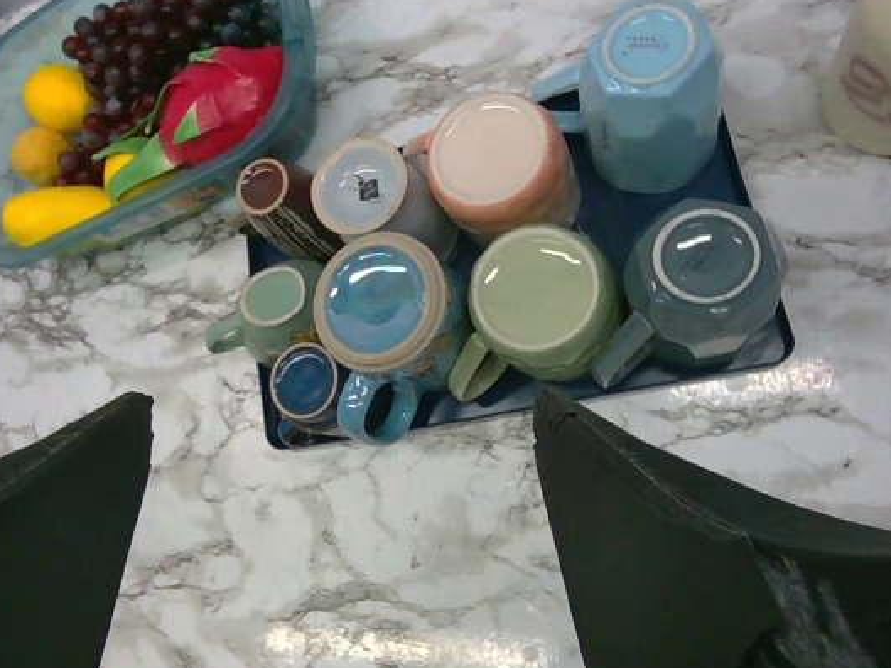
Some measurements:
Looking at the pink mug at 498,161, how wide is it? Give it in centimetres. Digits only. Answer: 8.4
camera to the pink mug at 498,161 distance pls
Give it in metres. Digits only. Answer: 0.393
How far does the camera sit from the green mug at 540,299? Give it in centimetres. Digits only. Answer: 36.8
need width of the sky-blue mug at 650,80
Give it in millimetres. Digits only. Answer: 94
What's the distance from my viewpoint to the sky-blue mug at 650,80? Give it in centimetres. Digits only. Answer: 34.3
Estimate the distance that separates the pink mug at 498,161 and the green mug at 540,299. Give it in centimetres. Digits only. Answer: 8.9
